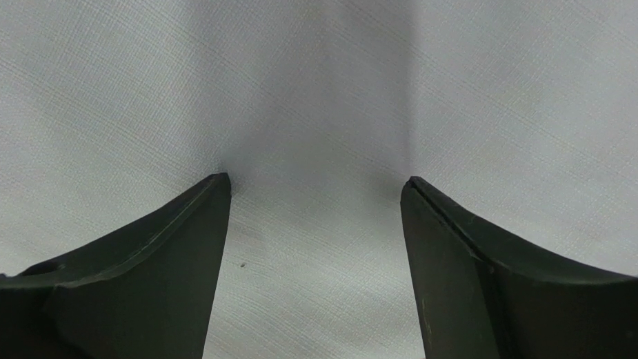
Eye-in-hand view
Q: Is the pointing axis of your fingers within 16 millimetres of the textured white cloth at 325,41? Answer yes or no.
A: no
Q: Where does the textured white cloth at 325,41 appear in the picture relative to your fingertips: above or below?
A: above
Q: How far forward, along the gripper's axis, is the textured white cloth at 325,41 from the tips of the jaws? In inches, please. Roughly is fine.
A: 1
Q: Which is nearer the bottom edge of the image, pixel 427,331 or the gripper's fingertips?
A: pixel 427,331
